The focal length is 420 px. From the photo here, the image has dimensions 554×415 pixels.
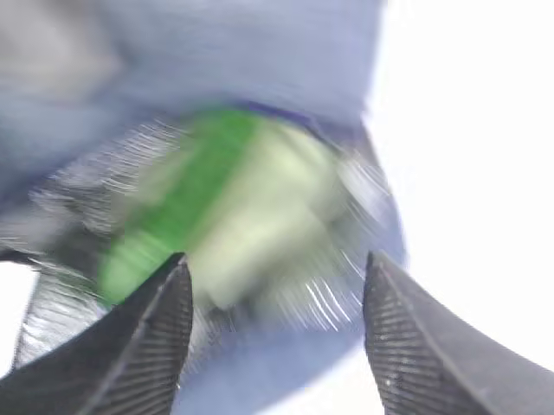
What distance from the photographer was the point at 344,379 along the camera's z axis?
27.9 cm

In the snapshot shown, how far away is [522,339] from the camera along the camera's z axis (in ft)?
0.856

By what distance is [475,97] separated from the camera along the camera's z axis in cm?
31.2

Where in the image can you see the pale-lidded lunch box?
(269, 216)

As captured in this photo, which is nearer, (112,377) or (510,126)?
(112,377)

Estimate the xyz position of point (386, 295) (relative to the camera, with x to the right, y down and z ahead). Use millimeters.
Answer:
(24, 23, 97)

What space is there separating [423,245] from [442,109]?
0.335 feet

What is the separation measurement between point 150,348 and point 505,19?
1.141 ft

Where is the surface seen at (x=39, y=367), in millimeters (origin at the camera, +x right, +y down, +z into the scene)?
(-38, 28, 68)

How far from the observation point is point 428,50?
0.330m

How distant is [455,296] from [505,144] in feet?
0.366

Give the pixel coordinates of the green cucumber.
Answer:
(172,216)

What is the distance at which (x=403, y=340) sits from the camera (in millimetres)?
86

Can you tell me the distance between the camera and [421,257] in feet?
0.958

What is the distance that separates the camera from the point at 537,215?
28.3cm

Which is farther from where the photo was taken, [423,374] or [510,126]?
[510,126]

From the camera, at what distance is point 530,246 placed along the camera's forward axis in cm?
27.8

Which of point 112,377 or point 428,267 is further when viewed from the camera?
point 428,267
